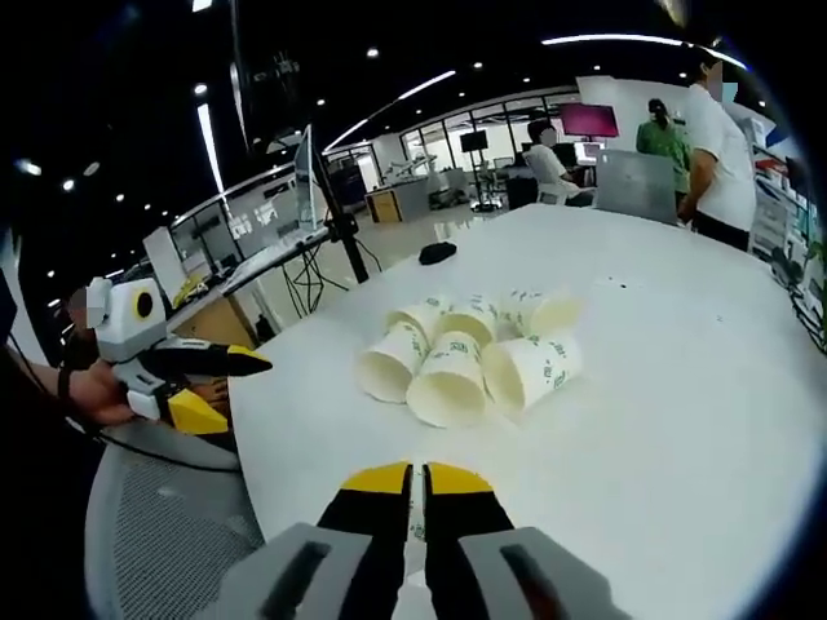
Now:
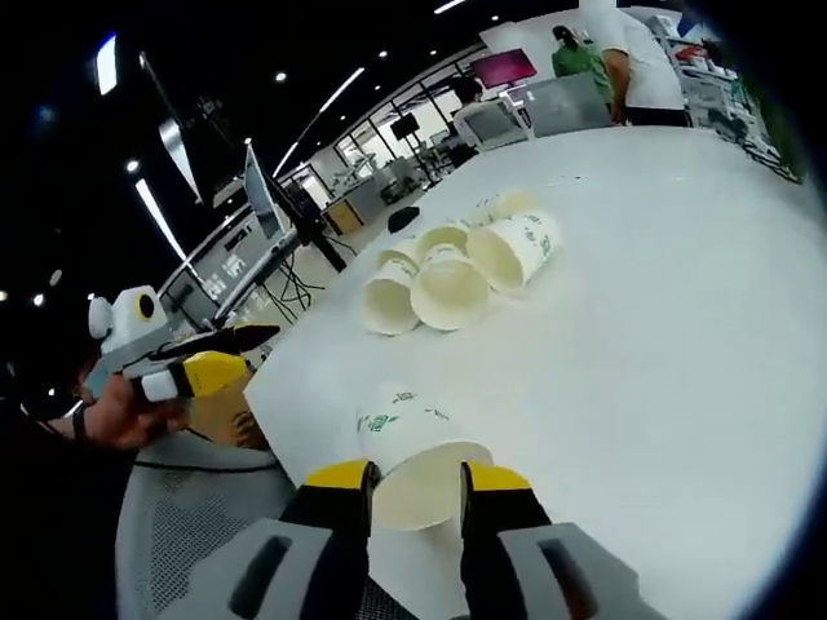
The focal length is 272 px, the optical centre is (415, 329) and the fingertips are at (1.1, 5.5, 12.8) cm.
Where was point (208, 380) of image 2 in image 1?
[188, 424]
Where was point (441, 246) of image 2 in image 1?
[457, 335]
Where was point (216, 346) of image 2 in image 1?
[206, 366]
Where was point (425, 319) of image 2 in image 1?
[415, 409]
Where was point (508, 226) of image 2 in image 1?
[530, 352]
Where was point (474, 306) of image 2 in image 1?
[468, 412]
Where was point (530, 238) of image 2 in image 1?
[546, 374]
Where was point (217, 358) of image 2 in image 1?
[200, 409]
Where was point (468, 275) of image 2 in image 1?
[469, 390]
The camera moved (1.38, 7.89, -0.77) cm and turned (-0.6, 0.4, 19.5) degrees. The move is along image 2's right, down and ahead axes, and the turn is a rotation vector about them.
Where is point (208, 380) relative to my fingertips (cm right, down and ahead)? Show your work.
Same point in image 1: (188, 424)
Lens distortion: too large to triangulate
Depth ~ 13.9 cm
Right of the camera ~ -13.6 cm
Down from the camera ~ 3.3 cm
From the fingertips = (right, down, depth) - fingertips = (-13.6, 3.3, 13.9) - (1.1, 5.5, 12.8) = (-14.7, -2.2, 1.1) cm
If I closed now, would that point be between the fingertips? no
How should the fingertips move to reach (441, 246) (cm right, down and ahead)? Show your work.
Same point in image 1: (457, 335)
Lens distortion: small
Without the rotation = (457, 335) rotated by (0.6, -0.4, -19.5) degrees = (454, 318)
Disparity in y = 318 - 246 = 72 px
Pixels from centre = 318 - 329 = -11 px
Depth = (focal length * move down - pixels from centre * move ahead) / disparity = (272 * 7.89 - (-11) * (-0.77)) / 72 = (2146.08 - 8.47) / 72 = 2137.61 / 72 = 29.7 cm
Right of the camera ~ 2.9 cm
Down from the camera ~ -9.5 cm
From the fingertips = (right, down, depth) - fingertips = (2.9, -9.5, 29.7) - (1.1, 5.5, 12.8) = (1.8, -15.0, 16.9) cm
If I closed now, would that point be between the fingertips? no
